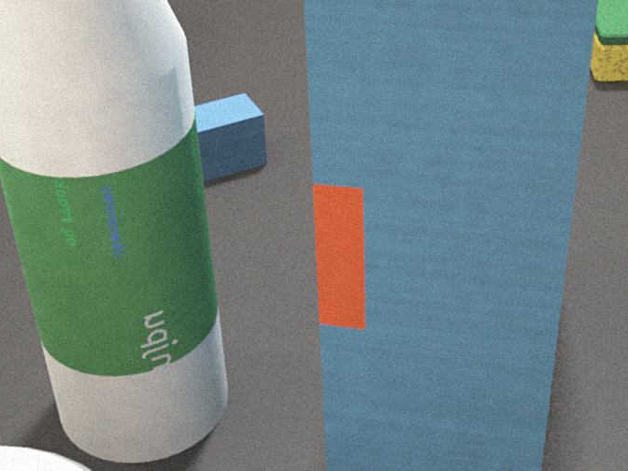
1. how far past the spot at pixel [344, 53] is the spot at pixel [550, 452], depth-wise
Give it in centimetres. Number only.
13.7
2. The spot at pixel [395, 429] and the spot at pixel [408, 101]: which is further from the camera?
spot at pixel [395, 429]
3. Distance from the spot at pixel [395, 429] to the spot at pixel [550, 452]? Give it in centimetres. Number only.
9.5
